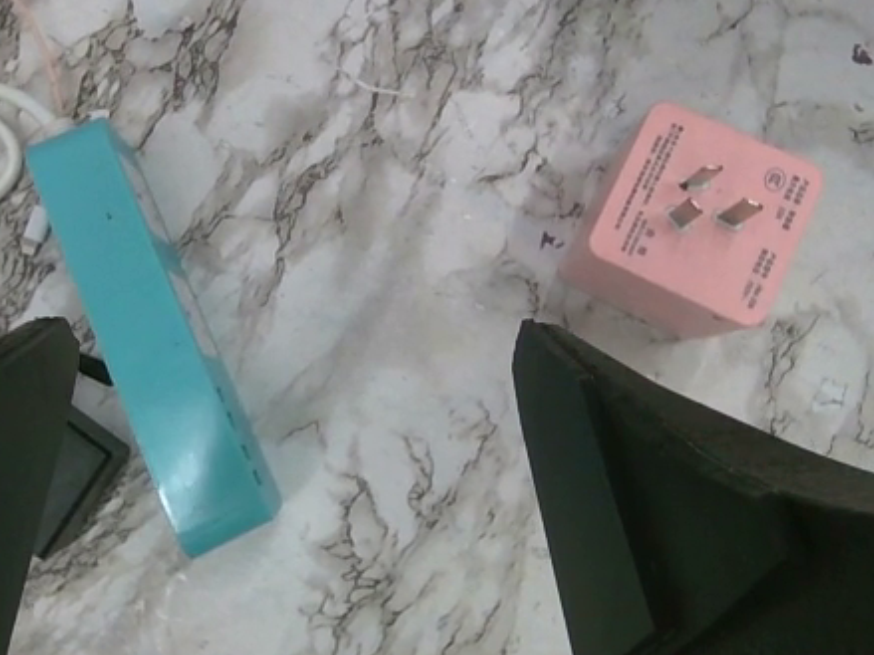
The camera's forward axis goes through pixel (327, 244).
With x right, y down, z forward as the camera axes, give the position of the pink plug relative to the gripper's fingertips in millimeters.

(128, -28, 104)

